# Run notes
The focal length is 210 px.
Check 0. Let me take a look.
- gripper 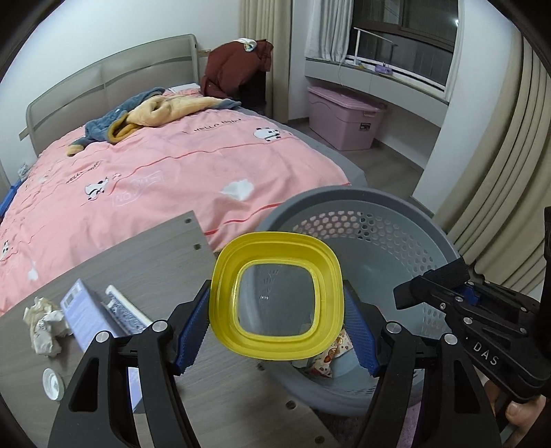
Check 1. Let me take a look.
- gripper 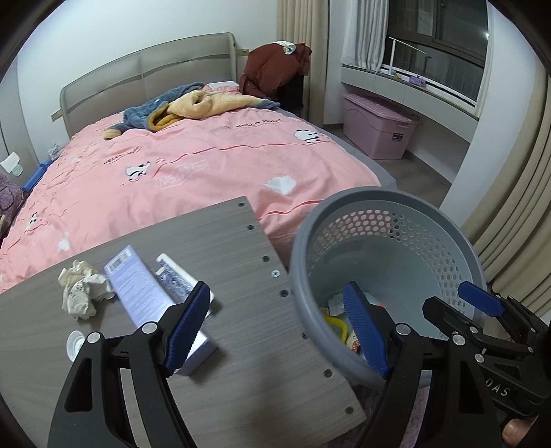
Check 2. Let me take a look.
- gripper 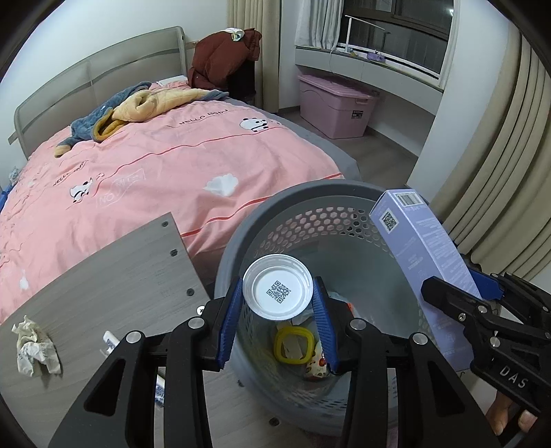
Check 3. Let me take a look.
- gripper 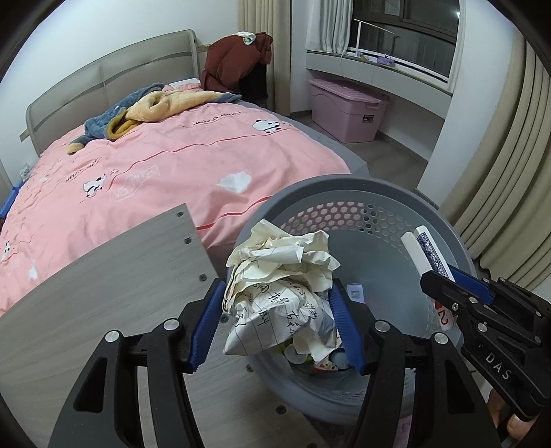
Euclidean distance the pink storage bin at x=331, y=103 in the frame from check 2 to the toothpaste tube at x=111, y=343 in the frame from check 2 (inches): 71.4
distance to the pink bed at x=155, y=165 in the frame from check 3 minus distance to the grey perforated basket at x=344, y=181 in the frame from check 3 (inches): 6.1
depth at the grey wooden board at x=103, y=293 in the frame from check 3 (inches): 6.7
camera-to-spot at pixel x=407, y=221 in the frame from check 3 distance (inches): 9.6
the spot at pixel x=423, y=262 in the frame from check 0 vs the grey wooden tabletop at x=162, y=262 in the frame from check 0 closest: grey wooden tabletop at x=162, y=262 in the frame from check 0
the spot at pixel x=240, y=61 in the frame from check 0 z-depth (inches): 40.1
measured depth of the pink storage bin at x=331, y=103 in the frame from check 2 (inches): 55.4
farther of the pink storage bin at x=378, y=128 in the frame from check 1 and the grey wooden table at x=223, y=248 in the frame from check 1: pink storage bin
